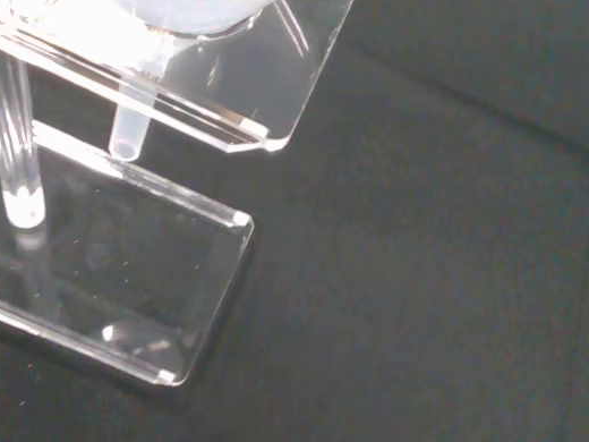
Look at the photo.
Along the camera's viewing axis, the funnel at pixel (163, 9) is 153 mm out.
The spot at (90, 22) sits 163 mm from the camera.
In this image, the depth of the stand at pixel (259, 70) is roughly 166 mm.
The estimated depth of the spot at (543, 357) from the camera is 369 mm.
